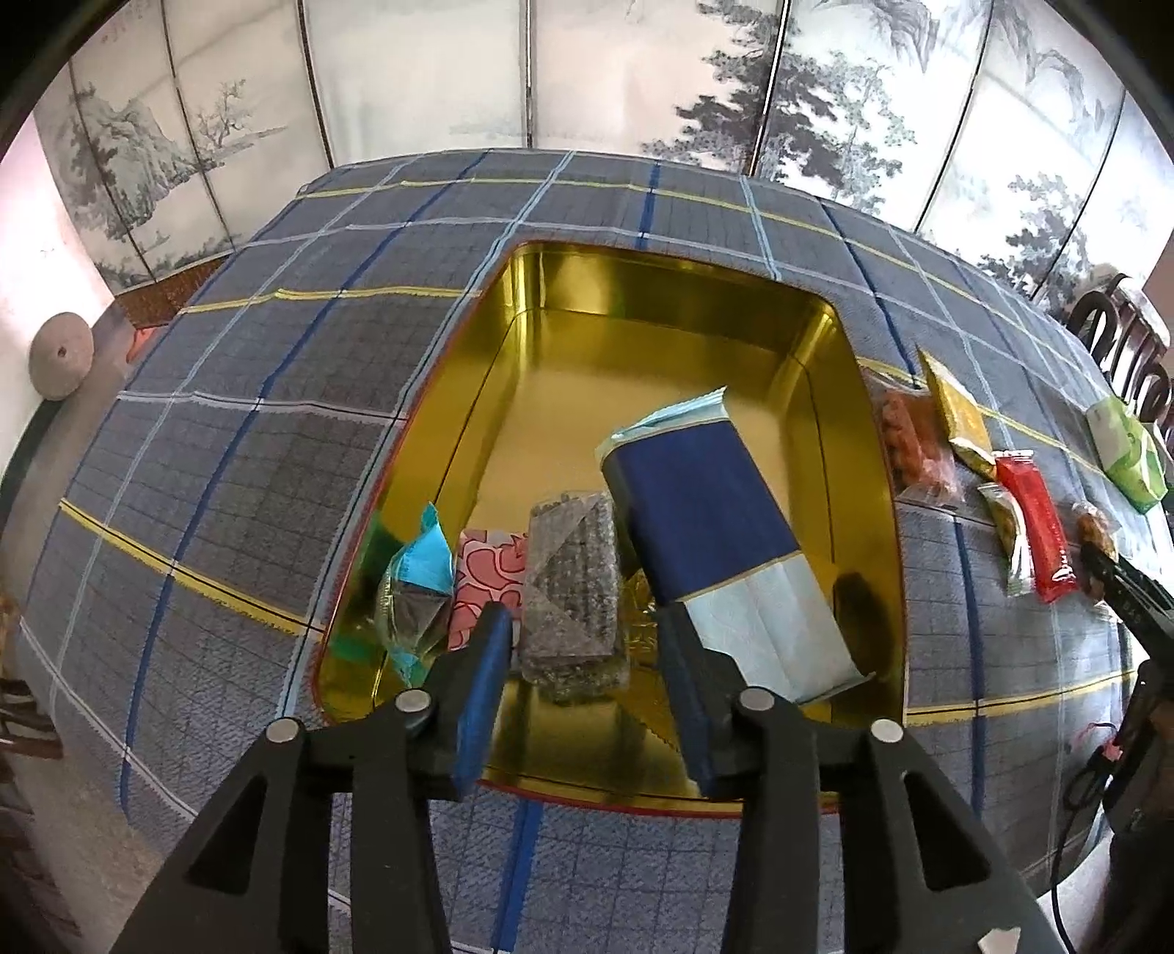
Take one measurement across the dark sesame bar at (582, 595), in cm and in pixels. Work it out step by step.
True size ≈ 2.8 cm
Opposite edges: (522, 601), (620, 592)
Size in pixels = √((620 − 522)² + (601 − 592)²) = 98 px
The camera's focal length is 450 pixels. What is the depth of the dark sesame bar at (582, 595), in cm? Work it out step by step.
Depth = focal length × true size / size in pixels = 450 × 2.8 / 98 = 12.9 cm
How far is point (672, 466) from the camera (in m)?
0.154
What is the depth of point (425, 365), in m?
0.229
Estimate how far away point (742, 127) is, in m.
0.648
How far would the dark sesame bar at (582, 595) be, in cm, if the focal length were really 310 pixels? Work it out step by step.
Depth = focal length × true size / size in pixels = 310 × 2.8 / 98 = 8.9 cm
